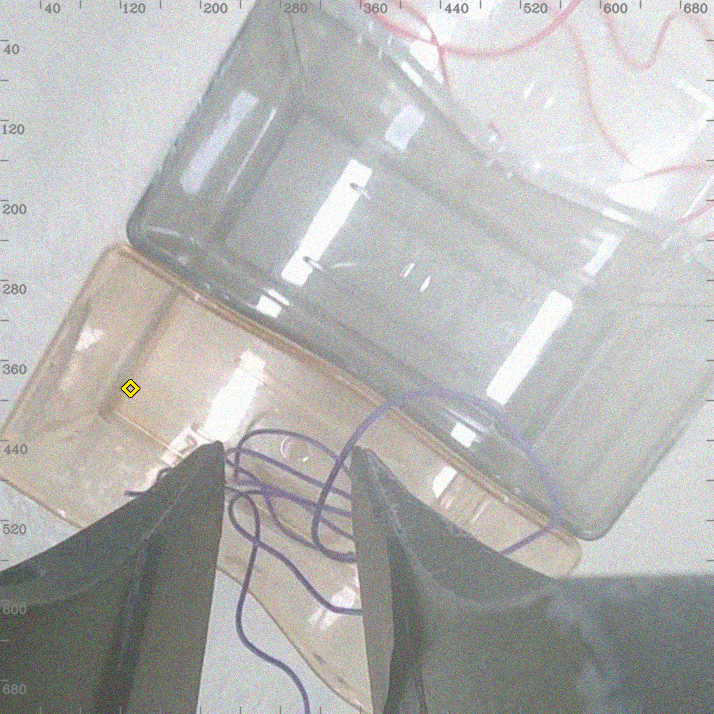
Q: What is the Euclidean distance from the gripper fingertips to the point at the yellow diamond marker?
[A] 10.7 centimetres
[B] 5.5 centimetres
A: [A] 10.7 centimetres
